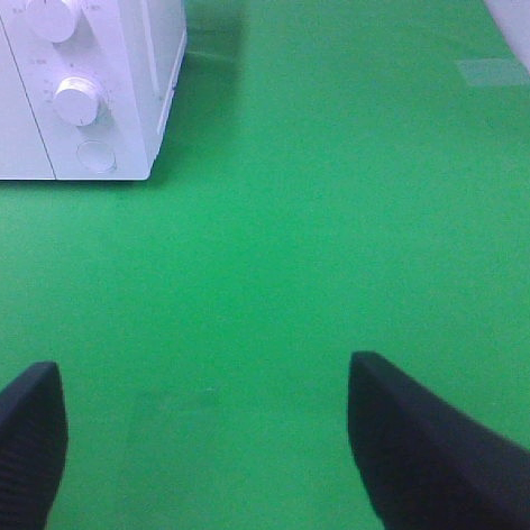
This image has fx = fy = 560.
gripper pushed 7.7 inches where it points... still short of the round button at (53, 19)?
Yep.
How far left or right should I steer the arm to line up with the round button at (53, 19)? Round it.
4 inches left.
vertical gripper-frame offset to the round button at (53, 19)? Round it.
3 inches up.
